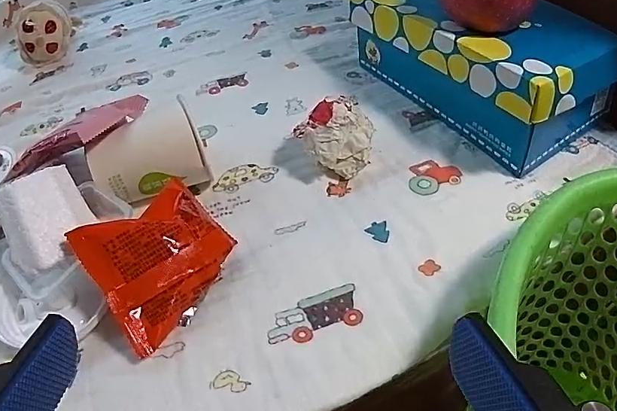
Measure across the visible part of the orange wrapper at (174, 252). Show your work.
Real size: about 8.2 cm
Endpoints: (105, 295), (219, 226)
Size in the image = sqrt((219 - 105)^2 + (295 - 226)^2) = 133 px
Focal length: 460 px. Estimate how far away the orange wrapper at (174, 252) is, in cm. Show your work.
Depth = focal length * real size / size in the image = 460 * 8.2 / 133 = 28.4 cm
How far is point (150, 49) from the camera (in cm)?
55.8
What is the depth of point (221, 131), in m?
0.412
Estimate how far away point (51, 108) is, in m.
0.483
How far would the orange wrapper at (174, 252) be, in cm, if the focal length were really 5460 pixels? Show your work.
Depth = focal length * real size / size in the image = 5460 * 8.2 / 133 = 336.6 cm
